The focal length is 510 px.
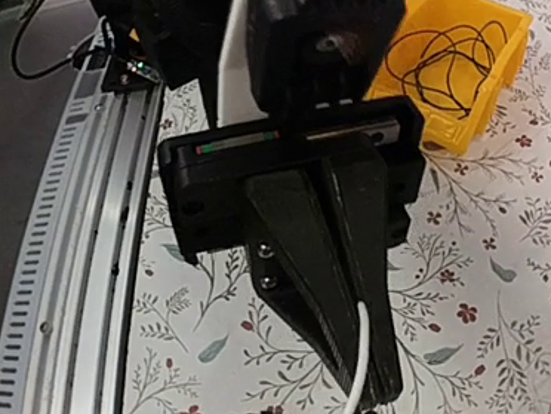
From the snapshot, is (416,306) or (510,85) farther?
(510,85)

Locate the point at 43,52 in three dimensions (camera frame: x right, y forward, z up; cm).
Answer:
(-34.5, 66.9, 22.2)

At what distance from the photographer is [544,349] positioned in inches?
13.55

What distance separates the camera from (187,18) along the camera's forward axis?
0.205 metres

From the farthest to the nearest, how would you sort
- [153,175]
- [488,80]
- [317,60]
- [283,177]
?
[153,175], [488,80], [283,177], [317,60]

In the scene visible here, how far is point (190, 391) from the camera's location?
1.218 ft

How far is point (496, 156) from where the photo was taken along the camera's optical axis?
45.5 centimetres

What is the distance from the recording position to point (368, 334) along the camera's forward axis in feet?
0.473

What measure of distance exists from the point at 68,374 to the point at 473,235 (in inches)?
14.37

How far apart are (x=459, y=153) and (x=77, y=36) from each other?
557 mm

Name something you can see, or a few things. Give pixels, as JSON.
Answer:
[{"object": "black cables", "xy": [440, 58]}]

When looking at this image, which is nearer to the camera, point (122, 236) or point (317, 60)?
point (317, 60)

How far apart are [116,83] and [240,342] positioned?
36.1cm

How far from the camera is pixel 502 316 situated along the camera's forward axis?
0.366 meters

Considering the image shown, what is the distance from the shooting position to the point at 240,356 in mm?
382

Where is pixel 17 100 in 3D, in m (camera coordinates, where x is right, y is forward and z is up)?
(-0.352, 0.614, 0.139)

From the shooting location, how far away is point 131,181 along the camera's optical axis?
19.77 inches

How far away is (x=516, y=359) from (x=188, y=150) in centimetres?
30.6
